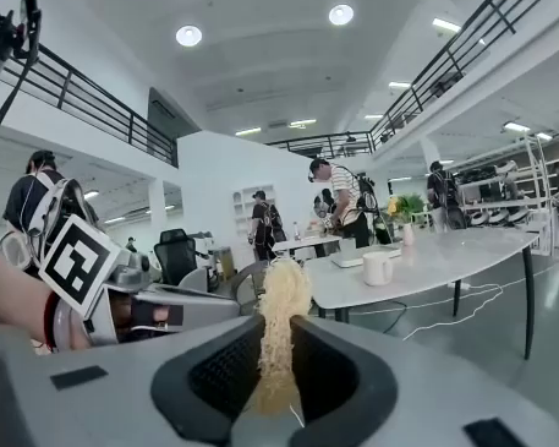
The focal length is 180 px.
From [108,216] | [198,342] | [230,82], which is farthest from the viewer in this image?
[230,82]

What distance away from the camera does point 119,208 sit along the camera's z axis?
3.970 m

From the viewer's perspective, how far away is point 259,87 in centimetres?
545.7

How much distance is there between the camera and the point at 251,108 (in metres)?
6.001

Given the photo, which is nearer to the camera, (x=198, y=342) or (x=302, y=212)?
(x=198, y=342)

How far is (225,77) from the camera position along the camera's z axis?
4.834 meters

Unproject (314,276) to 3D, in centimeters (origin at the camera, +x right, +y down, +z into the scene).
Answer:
(14.2, 21.2, 72.0)

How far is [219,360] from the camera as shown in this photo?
64mm

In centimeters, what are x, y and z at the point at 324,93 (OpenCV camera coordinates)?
(159.6, -458.2, 564.3)

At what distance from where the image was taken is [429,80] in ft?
8.413

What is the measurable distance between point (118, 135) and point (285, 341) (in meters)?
4.200

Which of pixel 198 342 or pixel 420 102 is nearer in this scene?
pixel 198 342

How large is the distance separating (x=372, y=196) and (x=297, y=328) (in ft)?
6.007

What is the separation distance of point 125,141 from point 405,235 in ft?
13.596

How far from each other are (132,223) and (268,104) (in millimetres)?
5766

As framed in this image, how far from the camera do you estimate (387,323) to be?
1.363 meters

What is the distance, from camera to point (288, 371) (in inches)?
3.80

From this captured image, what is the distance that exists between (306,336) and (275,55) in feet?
20.966

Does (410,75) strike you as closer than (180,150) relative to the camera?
Yes

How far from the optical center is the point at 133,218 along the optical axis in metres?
4.068

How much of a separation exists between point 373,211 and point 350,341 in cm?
182.2

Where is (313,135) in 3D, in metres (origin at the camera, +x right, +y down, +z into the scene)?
(1.152, -2.969, 5.819)

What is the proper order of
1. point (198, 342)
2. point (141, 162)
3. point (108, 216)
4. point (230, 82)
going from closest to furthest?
1. point (198, 342)
2. point (141, 162)
3. point (108, 216)
4. point (230, 82)
